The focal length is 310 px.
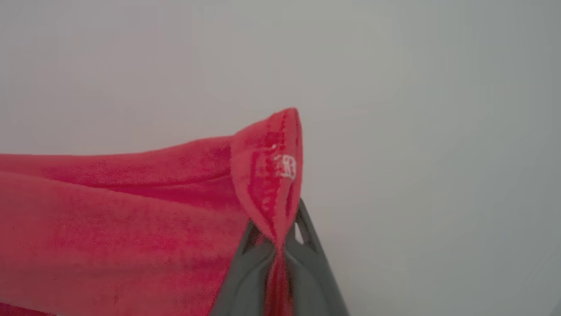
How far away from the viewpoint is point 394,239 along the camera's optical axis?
0.901ft

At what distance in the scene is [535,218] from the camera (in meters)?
0.246

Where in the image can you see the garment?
[60,238]

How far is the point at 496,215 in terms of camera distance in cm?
24.8

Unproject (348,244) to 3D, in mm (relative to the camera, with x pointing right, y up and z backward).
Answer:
(59, -75, -272)

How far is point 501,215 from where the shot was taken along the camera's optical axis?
9.72 inches

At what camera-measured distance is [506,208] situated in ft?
0.804

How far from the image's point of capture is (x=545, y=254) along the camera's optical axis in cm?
26.3

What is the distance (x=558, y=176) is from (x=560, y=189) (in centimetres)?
1.1

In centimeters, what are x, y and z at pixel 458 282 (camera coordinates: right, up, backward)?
(15.6, -11.0, -27.7)

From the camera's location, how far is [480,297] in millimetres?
287

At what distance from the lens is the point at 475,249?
0.857 ft
